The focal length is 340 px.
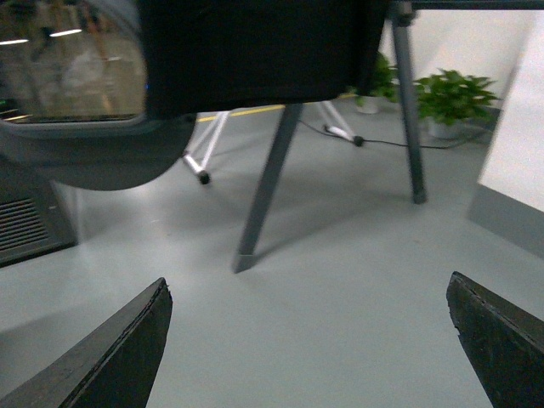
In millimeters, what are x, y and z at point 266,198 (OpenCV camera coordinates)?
(-14, -23, 802)

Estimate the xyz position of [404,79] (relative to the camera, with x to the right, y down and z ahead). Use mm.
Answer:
(372, -363, 950)

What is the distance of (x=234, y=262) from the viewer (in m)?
0.906

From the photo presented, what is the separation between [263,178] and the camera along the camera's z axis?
77.5cm

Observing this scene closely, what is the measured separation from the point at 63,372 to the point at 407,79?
1053mm

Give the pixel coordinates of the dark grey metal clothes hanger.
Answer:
[268,179]

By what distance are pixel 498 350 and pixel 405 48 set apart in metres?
1.000

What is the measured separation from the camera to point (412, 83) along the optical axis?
95.8cm

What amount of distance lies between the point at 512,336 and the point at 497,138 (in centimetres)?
97.8

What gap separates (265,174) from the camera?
0.770m

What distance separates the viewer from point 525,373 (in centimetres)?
7.3

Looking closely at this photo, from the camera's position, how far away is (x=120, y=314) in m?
0.080

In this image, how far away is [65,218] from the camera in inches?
40.57

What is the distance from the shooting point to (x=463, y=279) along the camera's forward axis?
0.309ft
